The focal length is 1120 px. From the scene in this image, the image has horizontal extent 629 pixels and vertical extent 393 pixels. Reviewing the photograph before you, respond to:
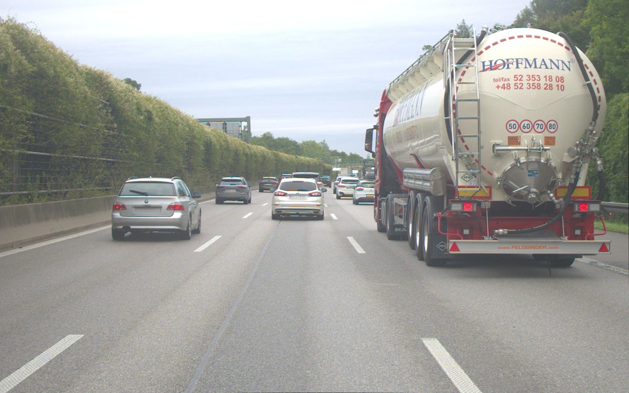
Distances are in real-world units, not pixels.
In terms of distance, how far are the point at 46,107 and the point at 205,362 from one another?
21480 mm

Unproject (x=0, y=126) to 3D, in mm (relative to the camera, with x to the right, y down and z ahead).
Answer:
(-6862, -1439, 24698)

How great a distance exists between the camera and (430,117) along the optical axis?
19626 mm

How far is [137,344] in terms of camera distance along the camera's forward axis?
10.0 metres

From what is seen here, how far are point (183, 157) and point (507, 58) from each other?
42.6 metres

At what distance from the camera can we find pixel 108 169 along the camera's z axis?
37.9 metres

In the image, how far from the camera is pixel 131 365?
29.5 feet

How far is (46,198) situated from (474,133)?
1475 cm

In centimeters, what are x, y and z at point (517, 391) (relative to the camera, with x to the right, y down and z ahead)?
(146, 141, 799)

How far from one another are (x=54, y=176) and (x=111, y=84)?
30.7ft

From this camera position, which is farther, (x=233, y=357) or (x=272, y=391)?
(x=233, y=357)

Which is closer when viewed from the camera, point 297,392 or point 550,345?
point 297,392

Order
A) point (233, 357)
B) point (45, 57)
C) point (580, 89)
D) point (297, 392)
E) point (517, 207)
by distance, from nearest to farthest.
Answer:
point (297, 392)
point (233, 357)
point (580, 89)
point (517, 207)
point (45, 57)

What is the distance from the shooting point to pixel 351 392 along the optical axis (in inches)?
314

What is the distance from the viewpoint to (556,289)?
1508 cm

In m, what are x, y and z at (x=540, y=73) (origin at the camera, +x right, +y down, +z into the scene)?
(3.14, -1.63, 15.49)

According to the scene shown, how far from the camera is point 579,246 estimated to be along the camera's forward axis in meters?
15.7

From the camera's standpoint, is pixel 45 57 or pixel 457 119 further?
pixel 45 57

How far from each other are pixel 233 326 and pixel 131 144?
1263 inches

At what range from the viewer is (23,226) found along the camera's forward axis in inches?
949

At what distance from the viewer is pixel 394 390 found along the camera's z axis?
8.04 metres

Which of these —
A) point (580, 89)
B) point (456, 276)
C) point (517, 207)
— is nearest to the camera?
point (580, 89)

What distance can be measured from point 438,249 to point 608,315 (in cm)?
656
